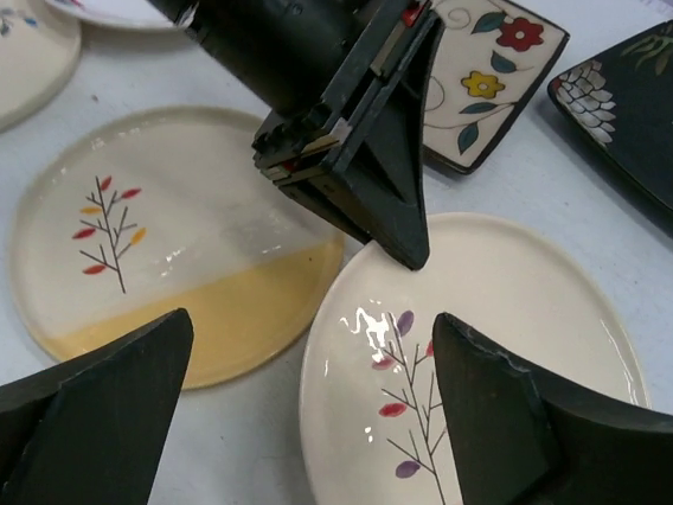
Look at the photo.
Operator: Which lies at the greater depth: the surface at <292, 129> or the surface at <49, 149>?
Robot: surface at <49, 149>
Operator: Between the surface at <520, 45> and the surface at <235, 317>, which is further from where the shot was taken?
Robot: surface at <520, 45>
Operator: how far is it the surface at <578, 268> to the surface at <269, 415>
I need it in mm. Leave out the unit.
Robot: 198
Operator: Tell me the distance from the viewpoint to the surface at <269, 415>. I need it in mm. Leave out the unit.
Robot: 255
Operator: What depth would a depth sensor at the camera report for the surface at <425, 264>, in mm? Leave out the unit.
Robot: 251
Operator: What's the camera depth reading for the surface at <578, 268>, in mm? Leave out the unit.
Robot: 271
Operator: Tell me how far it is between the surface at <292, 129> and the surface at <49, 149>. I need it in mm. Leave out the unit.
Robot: 228
